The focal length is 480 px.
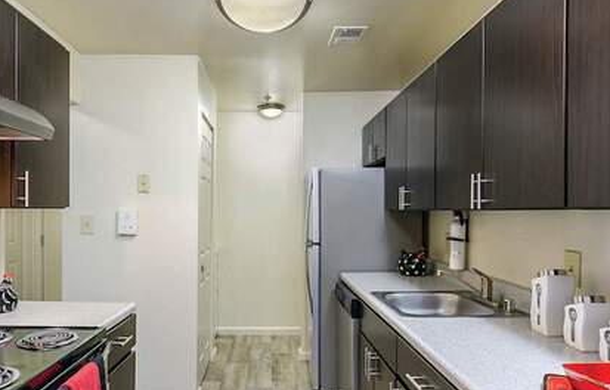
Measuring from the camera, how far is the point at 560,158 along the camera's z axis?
1.37 metres

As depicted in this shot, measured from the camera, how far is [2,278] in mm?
2168

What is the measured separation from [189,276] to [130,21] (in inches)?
65.4

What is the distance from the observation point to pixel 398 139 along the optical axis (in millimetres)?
3051

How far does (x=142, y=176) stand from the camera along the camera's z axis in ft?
10.6

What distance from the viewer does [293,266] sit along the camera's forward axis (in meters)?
5.17

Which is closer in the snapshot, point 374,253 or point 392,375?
point 392,375

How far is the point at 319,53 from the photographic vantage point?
10.6ft

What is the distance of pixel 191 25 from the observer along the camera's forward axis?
2711 mm

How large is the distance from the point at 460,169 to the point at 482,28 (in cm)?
55

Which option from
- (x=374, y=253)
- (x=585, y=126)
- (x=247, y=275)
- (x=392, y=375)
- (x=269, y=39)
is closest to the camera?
(x=585, y=126)

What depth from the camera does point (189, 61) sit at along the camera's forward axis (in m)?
3.25

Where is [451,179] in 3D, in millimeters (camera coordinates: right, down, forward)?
(631, -65, 2174)

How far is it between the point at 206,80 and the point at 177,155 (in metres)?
0.76

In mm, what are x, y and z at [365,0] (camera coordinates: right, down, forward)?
(293, -962, 2458)

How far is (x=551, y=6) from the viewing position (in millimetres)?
1425

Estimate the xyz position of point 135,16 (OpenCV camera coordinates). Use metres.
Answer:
(-0.93, -0.96, 2.58)

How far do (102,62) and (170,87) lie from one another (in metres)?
0.50

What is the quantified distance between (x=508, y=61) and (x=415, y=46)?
5.15ft

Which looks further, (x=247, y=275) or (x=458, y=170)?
(x=247, y=275)

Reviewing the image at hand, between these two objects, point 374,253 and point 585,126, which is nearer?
point 585,126

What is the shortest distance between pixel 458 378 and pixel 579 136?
0.70 m

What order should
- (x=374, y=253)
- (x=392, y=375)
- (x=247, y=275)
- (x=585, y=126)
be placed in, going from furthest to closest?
1. (x=247, y=275)
2. (x=374, y=253)
3. (x=392, y=375)
4. (x=585, y=126)
